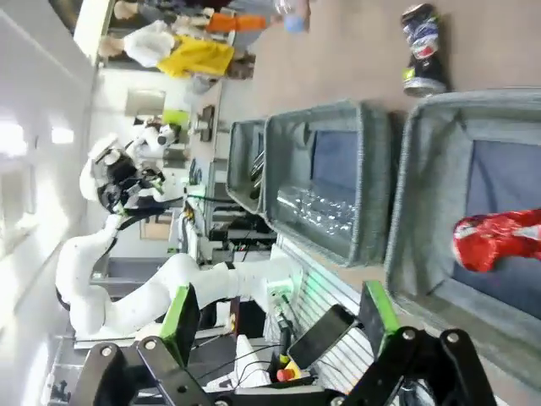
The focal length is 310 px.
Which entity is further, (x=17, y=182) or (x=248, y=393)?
(x=17, y=182)

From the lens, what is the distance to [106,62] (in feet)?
14.192

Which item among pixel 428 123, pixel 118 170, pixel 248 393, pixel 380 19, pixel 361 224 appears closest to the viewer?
pixel 248 393

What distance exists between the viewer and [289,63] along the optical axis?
2.441ft

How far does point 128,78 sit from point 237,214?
3.627m

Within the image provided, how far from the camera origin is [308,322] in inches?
34.66

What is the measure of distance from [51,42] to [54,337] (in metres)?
3.387

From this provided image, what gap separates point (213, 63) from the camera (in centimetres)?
228.0

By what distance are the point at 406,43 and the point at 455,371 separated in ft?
1.475

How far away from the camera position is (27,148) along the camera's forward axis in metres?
2.371

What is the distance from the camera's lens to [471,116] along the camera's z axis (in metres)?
0.266

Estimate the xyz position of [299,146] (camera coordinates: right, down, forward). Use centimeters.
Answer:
(5.9, -13.0, 62.5)

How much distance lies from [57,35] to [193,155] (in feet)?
8.098

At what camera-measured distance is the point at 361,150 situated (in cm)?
34.4

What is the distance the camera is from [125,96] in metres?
4.591

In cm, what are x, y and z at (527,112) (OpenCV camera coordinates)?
(21.7, -8.2, 18.3)

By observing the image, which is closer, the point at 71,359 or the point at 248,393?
the point at 248,393

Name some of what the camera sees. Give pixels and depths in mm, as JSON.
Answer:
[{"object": "black can", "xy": [421, 49], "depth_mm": 310}, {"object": "red can", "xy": [500, 238], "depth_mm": 223}, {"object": "basket", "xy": [407, 211], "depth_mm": 322}]
